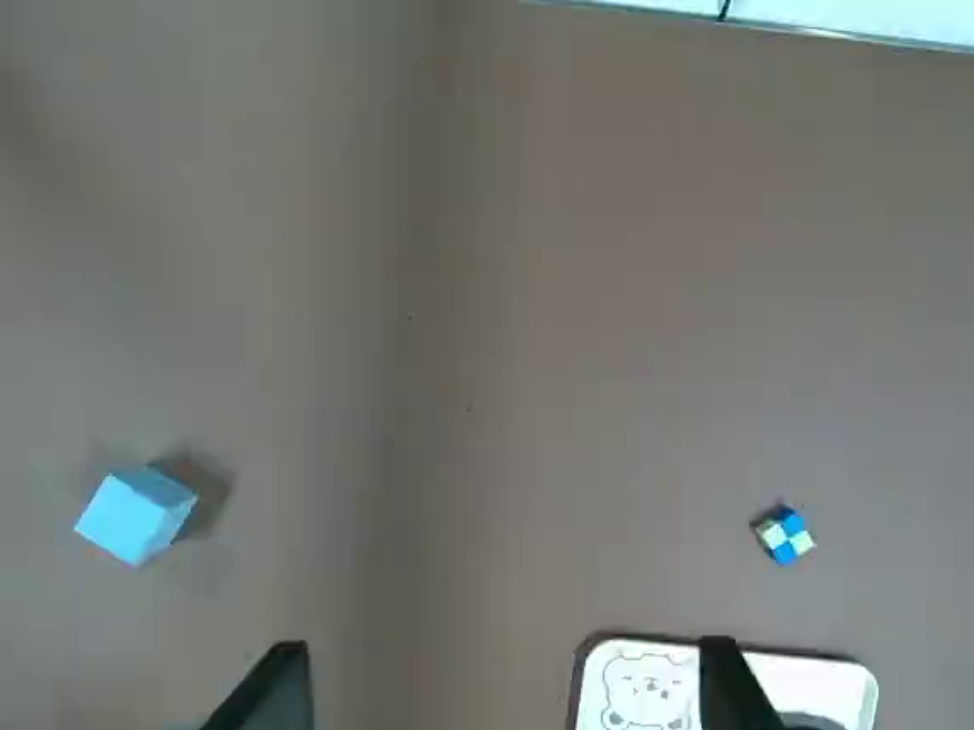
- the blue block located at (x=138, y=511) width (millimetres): 74
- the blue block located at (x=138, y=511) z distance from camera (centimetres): 56.8
